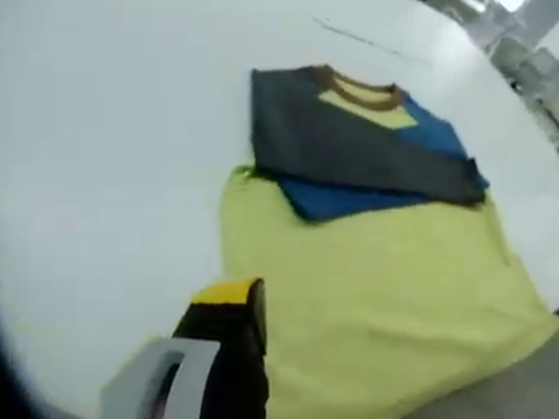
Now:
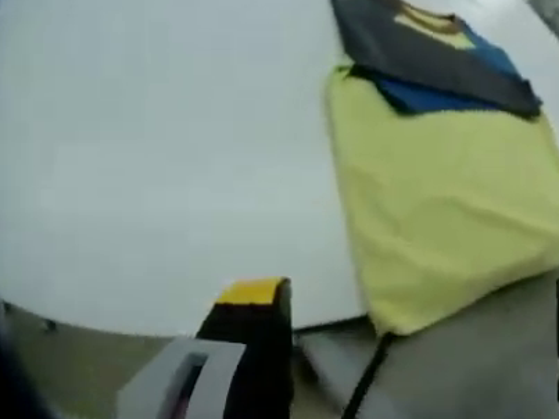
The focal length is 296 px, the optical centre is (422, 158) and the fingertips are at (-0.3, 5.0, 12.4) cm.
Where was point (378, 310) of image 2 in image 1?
out of view
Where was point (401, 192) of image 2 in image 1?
[299, 318]
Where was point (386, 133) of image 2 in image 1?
[287, 248]
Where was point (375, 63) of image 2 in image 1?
[283, 161]
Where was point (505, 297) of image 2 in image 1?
[425, 416]
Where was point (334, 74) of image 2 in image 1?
[235, 175]
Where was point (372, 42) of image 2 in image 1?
[285, 133]
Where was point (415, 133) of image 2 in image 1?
[323, 245]
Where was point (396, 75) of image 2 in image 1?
[306, 175]
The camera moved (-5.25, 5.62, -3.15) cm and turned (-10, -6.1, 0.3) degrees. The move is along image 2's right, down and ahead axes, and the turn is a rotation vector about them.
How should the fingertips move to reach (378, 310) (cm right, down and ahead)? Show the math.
Match in image 1: out of view, so can't triangulate
Depth by eye ~ 17.3 cm
Right of the camera ~ -2.9 cm
Down from the camera ~ 9.9 cm
Offset = (right, down, depth) - fingertips = (-2.9, 9.9, 17.3) - (-0.3, 5.0, 12.4) = (-2.6, 4.9, 4.9) cm
Between the fingers? no
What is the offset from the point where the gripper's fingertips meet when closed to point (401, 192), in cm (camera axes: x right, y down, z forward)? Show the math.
Match in image 1: (299, 318)
Lens distortion: too large to triangulate
Depth by eye ~ 23.4 cm
Right of the camera = (x - centre x) * depth / focal length = (401 - 422) * 23.4 / 296 = -1.7 cm
Down from the camera = (y - centre y) * depth / focal length = (192 - 158) * 23.4 / 296 = 2.7 cm
Offset = (right, down, depth) - fingertips = (-1.7, 2.7, 23.4) - (-0.3, 5.0, 12.4) = (-1.4, -2.3, 11.0) cm
Between the fingers? no
